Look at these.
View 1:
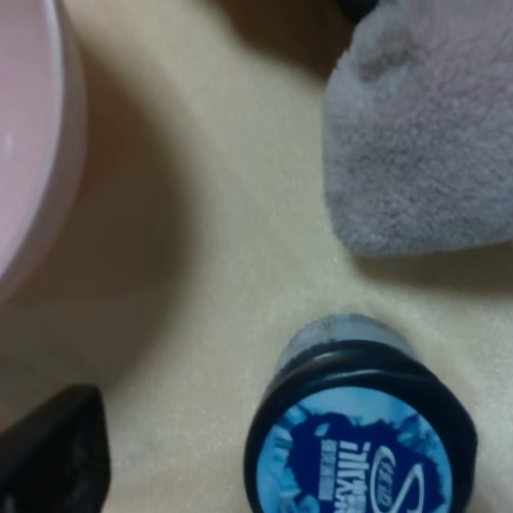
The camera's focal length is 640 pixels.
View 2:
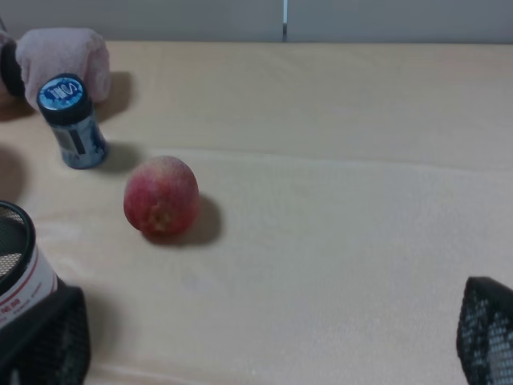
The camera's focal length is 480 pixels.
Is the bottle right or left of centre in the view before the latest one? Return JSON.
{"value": "right"}
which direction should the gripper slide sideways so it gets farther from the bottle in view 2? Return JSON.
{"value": "right"}
